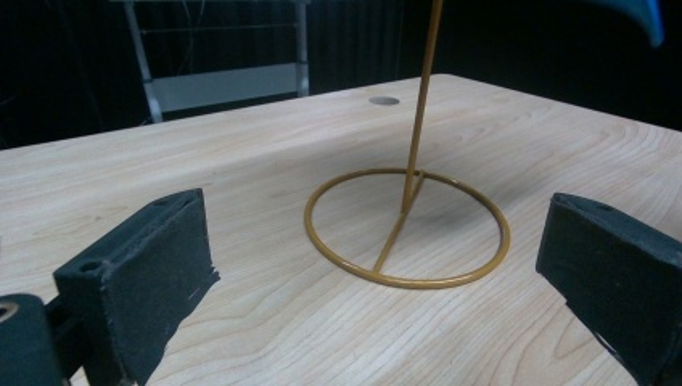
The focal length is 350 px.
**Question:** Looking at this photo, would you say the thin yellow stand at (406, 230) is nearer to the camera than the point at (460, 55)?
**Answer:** Yes

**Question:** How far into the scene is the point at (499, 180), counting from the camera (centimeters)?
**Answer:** 34.2 centimeters

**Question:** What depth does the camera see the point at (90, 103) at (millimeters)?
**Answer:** 1348 millimeters

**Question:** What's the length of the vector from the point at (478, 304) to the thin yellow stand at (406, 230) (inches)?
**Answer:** 3.1 inches

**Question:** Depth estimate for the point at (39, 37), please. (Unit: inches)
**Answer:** 49.0 inches

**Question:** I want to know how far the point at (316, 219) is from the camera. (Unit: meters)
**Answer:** 0.280 meters

